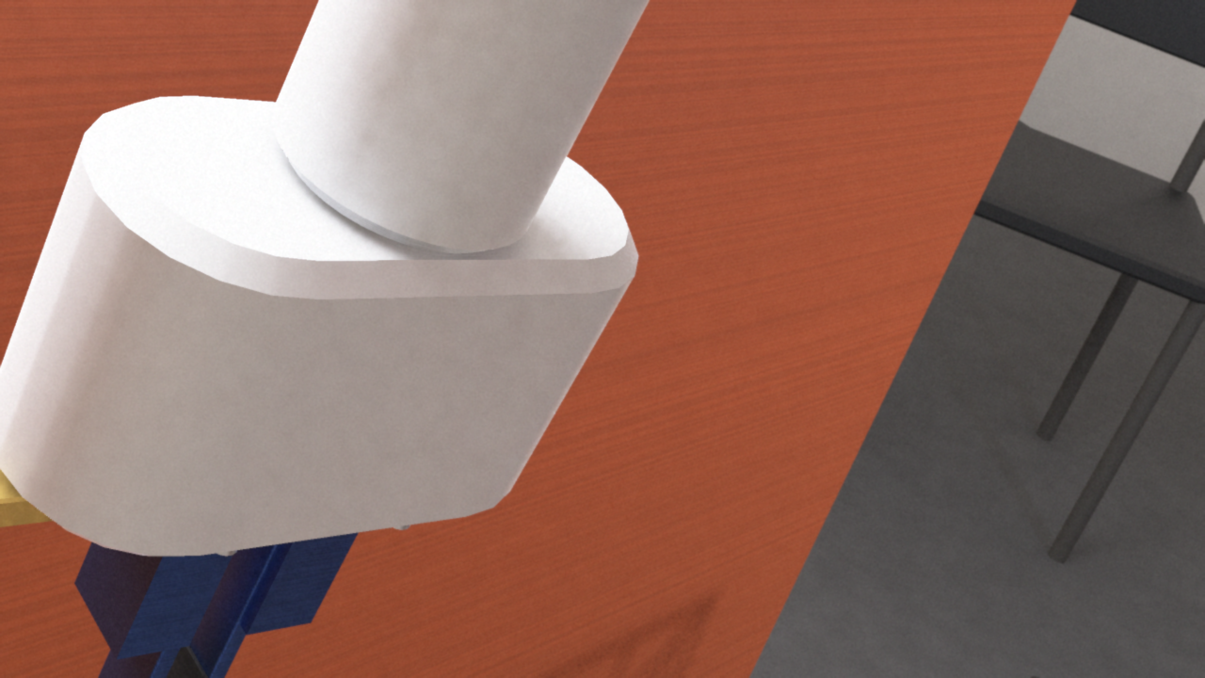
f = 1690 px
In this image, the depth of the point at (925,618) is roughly 84 inches.
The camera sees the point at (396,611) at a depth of 22 inches.
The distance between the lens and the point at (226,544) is 10 inches.
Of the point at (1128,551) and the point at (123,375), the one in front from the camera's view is the point at (123,375).
